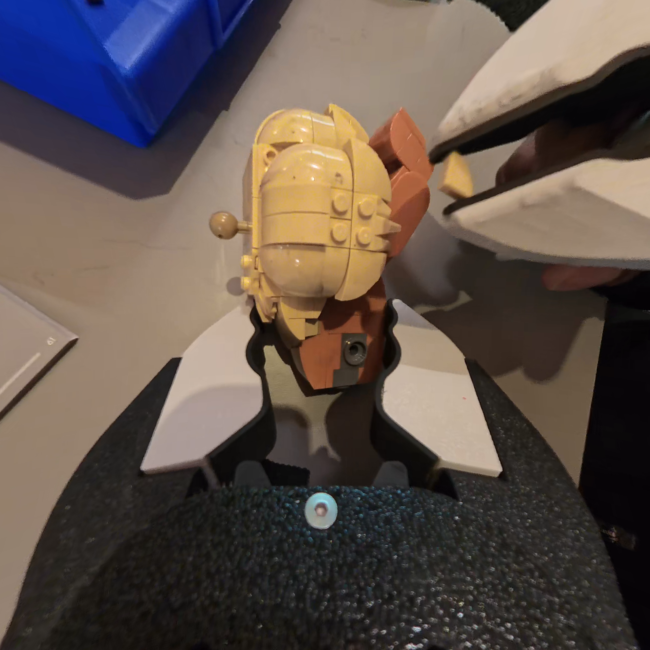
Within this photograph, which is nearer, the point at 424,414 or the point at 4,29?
the point at 424,414

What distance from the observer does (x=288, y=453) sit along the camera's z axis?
13.6 centimetres

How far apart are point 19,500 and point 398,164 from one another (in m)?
0.20

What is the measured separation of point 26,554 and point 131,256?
130 millimetres

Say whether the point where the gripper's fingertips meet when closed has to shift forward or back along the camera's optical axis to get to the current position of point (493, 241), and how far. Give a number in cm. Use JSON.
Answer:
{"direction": "back", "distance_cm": 8.1}

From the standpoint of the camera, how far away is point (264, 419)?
71 millimetres

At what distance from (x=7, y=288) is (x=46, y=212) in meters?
0.04

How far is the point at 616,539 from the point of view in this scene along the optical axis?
0.15 metres

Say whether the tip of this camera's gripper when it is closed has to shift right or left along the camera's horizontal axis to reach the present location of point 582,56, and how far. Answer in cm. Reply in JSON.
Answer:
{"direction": "right", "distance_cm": 4.6}

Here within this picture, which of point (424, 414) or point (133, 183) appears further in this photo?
point (133, 183)

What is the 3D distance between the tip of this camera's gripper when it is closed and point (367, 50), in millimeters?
195

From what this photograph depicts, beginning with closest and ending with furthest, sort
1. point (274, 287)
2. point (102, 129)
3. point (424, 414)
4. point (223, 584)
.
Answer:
point (223, 584) → point (424, 414) → point (274, 287) → point (102, 129)

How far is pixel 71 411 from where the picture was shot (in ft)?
0.39

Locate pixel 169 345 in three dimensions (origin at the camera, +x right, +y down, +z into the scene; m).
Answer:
(-0.076, 0.010, 0.133)

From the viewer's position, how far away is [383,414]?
7.1 cm

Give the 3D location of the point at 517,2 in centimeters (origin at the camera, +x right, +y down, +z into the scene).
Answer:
(6.5, -10.9, 9.2)

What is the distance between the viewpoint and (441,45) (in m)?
0.21

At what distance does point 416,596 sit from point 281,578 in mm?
20

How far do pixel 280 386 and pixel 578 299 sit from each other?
0.710 ft

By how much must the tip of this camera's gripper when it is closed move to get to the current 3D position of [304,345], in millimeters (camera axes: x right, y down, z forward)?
(-7, 19, -34)

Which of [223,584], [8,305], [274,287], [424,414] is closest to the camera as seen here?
[223,584]

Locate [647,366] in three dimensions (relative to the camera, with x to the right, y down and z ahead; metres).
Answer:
(0.212, 0.027, 0.179)

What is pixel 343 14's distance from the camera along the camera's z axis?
19.6 centimetres

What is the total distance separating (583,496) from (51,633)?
0.25m

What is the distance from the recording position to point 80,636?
0.04m

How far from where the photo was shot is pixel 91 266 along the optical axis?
0.13m

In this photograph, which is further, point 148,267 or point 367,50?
point 367,50
